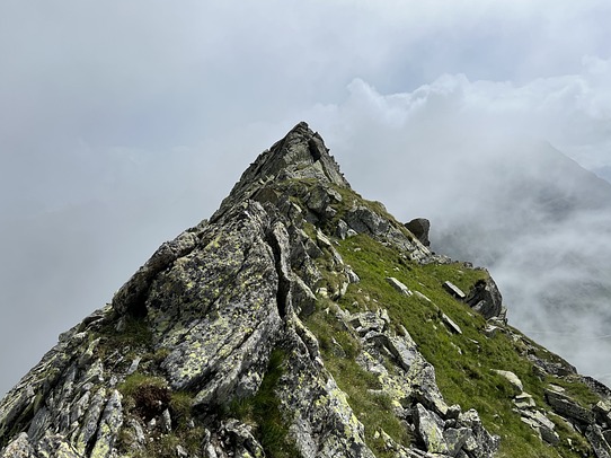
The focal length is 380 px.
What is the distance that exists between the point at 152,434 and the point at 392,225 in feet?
201

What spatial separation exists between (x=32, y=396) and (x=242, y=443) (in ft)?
34.6

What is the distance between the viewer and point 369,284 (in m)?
36.2

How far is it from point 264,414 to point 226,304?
493 centimetres

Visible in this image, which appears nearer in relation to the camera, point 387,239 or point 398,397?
point 398,397

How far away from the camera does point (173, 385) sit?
39.1ft

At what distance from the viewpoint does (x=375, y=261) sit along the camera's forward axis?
46631mm

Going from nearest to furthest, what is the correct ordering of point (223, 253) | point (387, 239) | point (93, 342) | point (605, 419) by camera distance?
point (93, 342) < point (223, 253) < point (605, 419) < point (387, 239)

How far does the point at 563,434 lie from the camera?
27122 mm

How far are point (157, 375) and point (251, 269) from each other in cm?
632

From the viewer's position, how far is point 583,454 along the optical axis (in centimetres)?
2595

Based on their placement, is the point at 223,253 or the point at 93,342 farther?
the point at 223,253

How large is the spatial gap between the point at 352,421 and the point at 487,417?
1721 cm

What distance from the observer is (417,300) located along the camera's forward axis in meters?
38.0

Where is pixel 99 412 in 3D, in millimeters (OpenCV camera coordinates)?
(-5831, 5211, 10334)

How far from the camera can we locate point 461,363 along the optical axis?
3114 centimetres

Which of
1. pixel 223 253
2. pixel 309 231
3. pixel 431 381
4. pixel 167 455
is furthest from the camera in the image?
pixel 309 231

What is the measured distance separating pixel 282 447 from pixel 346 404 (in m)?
3.46

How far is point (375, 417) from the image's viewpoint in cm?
1676

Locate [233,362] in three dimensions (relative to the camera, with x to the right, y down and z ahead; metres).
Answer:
(-2.49, 4.67, 12.84)

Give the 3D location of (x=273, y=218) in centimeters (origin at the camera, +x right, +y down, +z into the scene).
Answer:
(-208, -63, 2424)

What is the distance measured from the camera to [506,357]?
36659 millimetres

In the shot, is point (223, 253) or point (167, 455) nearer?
point (167, 455)
